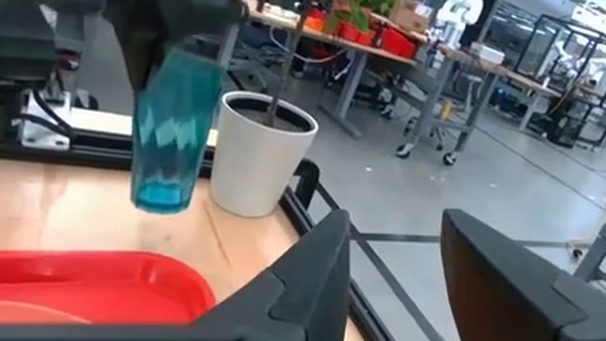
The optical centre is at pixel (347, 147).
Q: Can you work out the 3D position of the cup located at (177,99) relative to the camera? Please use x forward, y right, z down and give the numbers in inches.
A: (17.3, -6.4, -1.8)
